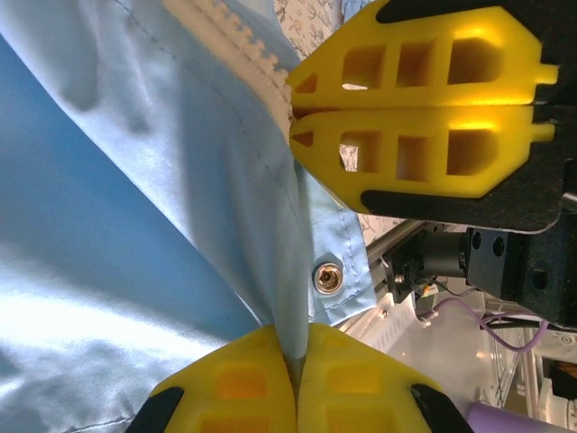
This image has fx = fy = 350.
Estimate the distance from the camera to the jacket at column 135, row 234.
19.0 cm

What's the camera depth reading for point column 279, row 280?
9.0 cm

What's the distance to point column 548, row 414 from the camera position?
107.0 cm

